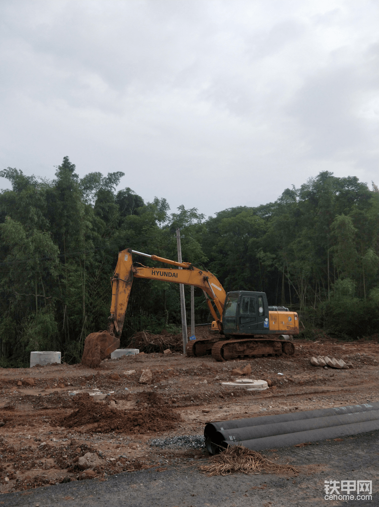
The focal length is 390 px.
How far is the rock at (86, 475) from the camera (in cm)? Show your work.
Edge pixels: (78, 478), (97, 475)
Actual span ≈ 19.1 cm
Span in pixels = √((97 − 78)² + (478 − 475)²) = 19 px
Distance = focal length × actual span ÷ span in pixels = 390 × 19.1 ÷ 19 = 392.1 cm
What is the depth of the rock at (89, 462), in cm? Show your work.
Edge pixels: (76, 462), (104, 462)
Actual span ≈ 28.7 cm
Span in pixels = 104 − 76 = 28 px
Distance = focal length × actual span ÷ span in pixels = 390 × 28.7 ÷ 28 = 399.8 cm
